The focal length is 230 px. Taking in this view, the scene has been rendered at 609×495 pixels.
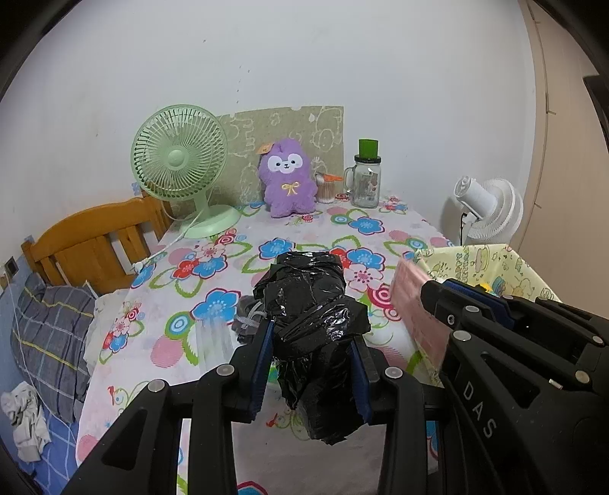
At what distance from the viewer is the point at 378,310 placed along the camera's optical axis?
326 millimetres

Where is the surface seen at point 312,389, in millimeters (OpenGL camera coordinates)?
(2, -56, -96)

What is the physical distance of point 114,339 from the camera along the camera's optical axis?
0.28m

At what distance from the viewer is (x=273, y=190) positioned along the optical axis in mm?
570

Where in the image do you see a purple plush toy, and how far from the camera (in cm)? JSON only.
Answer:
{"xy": [289, 179], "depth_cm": 56.3}

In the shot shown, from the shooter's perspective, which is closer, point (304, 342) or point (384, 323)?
point (304, 342)

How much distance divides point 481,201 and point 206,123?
2.771 ft

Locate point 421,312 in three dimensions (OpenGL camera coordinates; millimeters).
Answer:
(78, -31, -145)

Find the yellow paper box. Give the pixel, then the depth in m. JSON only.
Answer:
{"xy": [495, 263], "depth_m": 0.288}

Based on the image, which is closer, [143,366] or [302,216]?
[143,366]

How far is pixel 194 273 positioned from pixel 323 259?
1.191 ft

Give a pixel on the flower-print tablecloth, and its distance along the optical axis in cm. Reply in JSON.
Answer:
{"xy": [213, 267], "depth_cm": 43.5}

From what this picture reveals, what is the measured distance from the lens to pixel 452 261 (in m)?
0.28

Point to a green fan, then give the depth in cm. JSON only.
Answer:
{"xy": [179, 168], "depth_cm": 39.3}

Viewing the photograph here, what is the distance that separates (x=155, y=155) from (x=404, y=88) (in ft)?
2.41

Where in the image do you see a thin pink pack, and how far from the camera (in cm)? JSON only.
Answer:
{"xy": [415, 308], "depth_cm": 15.4}

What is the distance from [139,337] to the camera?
0.953ft

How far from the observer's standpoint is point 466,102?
56.7 cm

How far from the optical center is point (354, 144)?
64.8cm

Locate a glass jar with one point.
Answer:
(365,183)

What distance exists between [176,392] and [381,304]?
313mm

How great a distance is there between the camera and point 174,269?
43.4cm

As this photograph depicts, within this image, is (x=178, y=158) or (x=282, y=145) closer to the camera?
(x=178, y=158)
